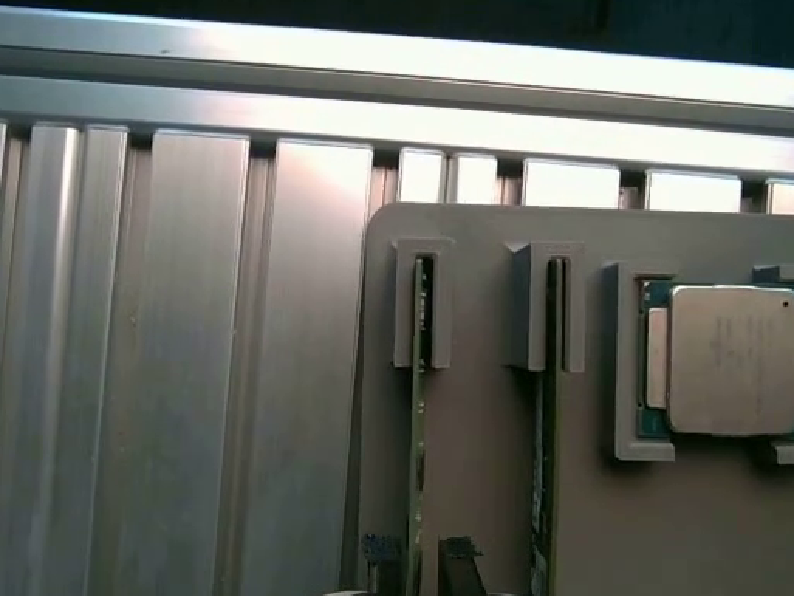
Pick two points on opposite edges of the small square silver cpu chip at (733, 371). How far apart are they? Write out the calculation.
Real size ≈ 4.2 cm
Opposite edges: (733, 287), (733, 435)
Size in the image = 435 - 287 = 148 px
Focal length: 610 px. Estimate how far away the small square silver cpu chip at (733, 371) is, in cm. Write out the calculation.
Depth = focal length · real size / size in the image = 610 · 4.2 / 148 = 17.3 cm
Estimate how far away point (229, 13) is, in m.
1.051
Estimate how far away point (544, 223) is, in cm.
18.9
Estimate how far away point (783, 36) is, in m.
1.084
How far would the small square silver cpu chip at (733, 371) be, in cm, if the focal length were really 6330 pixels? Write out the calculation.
Depth = focal length · real size / size in the image = 6330 · 4.2 / 148 = 179.6 cm
